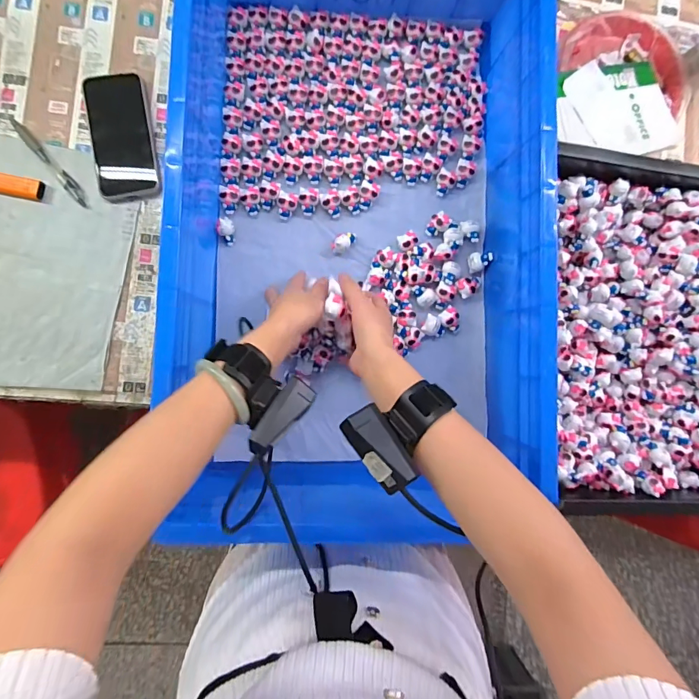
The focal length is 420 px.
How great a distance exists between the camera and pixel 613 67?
591mm

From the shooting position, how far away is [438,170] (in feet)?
1.792

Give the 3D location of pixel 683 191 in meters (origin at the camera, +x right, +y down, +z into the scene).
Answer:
(0.464, -0.222, 0.569)

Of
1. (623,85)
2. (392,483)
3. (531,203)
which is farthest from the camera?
(623,85)

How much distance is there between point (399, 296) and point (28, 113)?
544 millimetres

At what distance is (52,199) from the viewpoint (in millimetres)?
524

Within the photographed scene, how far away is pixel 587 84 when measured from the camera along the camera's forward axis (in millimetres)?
575

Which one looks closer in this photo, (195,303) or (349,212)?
(195,303)

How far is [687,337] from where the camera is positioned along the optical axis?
581 millimetres

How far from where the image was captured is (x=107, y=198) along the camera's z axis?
52.9 centimetres

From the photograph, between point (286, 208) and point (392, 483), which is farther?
point (286, 208)

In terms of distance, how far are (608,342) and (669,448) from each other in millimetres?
155

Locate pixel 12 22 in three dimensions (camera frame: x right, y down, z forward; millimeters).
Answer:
(-449, -435, 518)

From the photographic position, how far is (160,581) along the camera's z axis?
4.385 feet

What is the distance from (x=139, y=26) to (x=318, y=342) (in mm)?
496

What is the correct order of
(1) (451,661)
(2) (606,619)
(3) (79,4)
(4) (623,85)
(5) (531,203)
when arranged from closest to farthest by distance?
(2) (606,619) → (1) (451,661) → (5) (531,203) → (3) (79,4) → (4) (623,85)

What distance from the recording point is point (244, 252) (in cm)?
54.0

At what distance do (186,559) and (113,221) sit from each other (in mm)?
1160

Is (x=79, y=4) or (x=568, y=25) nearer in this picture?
(x=79, y=4)

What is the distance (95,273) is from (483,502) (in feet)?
1.711

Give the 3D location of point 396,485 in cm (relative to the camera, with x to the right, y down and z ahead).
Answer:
(3.7, 10.6, 34.5)

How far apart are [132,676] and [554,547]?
4.988 ft

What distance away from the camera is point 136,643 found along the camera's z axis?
134.3cm
